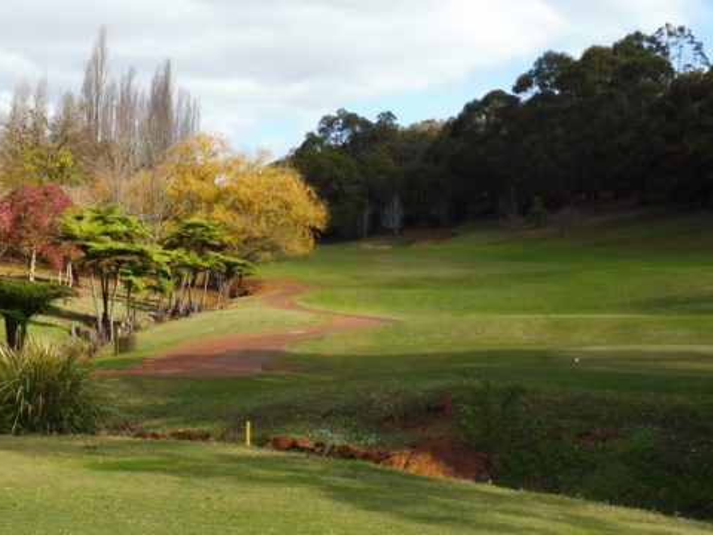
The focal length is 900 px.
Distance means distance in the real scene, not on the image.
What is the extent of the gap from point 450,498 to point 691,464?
17.4 ft

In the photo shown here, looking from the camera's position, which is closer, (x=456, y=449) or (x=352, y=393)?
(x=456, y=449)

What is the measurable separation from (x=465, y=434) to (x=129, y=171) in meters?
45.9

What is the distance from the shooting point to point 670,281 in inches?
1886

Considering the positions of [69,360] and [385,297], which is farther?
[385,297]

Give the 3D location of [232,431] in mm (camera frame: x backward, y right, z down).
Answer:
(-15146, -2072, 2745)

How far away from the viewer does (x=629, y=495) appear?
1251cm

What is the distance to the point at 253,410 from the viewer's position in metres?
16.4

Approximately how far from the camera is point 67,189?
5612cm

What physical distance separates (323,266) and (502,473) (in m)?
55.5

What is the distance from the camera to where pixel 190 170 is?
58302mm

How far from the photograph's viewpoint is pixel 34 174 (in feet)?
220

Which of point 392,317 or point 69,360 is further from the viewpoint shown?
point 392,317

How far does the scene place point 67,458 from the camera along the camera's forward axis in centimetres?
1066

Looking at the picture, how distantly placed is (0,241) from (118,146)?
35.1ft

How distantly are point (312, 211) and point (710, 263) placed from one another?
2616 centimetres

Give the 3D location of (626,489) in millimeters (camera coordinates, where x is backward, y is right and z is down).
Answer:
(-12630, 3804, 3133)

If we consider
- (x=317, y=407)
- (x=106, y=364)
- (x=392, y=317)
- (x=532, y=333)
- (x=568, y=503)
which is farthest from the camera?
(x=392, y=317)

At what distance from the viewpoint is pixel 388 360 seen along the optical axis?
2500cm

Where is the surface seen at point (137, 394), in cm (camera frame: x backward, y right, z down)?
(-1892, -456, 265)

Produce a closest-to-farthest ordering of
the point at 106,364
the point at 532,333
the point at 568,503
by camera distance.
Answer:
1. the point at 568,503
2. the point at 106,364
3. the point at 532,333

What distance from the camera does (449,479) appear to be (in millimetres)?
11426

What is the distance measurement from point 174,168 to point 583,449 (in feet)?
158
